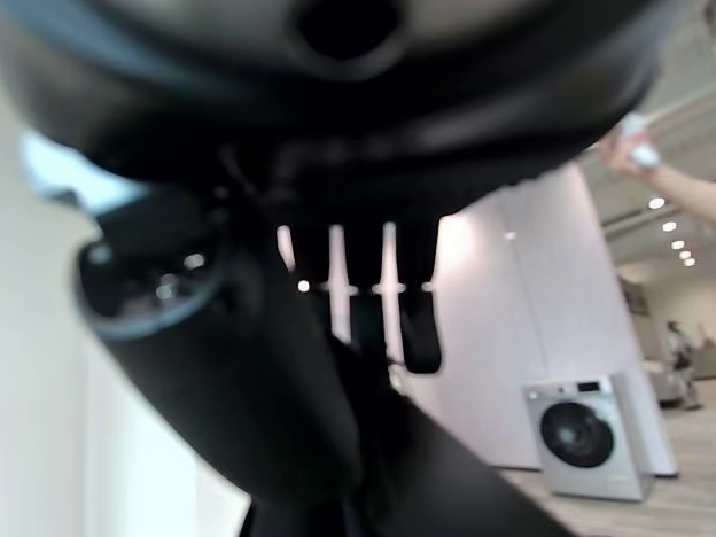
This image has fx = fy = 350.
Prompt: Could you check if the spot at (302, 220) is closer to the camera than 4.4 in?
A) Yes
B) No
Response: A)

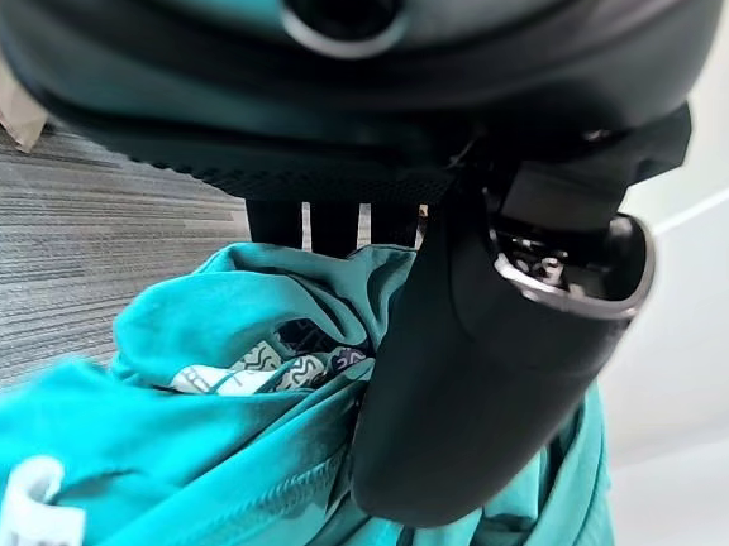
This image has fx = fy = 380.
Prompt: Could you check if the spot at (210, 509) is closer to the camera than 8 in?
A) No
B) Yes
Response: B)

